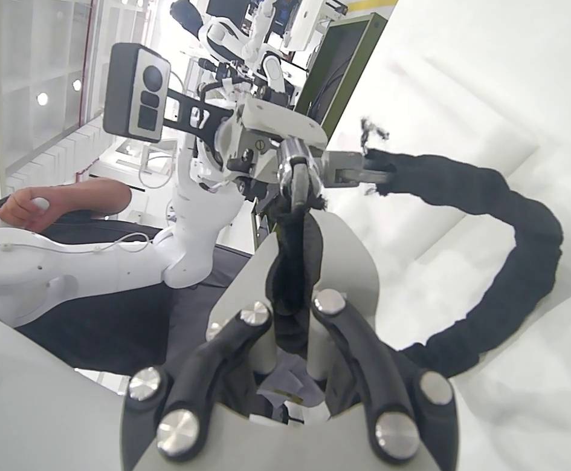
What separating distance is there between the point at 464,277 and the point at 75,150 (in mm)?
6235

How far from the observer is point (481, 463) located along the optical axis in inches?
7.87

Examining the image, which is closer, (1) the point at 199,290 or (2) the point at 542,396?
(2) the point at 542,396

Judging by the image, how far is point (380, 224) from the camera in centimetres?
32.9

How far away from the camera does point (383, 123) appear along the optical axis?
1.399ft

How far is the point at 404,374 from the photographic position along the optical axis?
72 mm

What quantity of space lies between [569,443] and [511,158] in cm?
20.9

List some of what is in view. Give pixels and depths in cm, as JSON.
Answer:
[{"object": "cylinder", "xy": [294, 169], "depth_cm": 12.1}]

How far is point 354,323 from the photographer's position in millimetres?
78

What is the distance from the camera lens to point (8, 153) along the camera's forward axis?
395.0 centimetres

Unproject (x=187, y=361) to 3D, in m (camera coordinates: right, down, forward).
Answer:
(-0.025, 0.033, 0.074)

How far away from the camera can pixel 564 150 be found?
0.675 ft

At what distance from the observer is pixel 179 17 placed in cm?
216.4

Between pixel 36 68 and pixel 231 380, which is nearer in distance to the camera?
pixel 231 380

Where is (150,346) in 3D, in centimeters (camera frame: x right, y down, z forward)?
(-33.0, 27.2, 70.3)

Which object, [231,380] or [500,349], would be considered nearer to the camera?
[231,380]

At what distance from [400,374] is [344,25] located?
0.939m

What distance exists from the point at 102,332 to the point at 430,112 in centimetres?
77.6
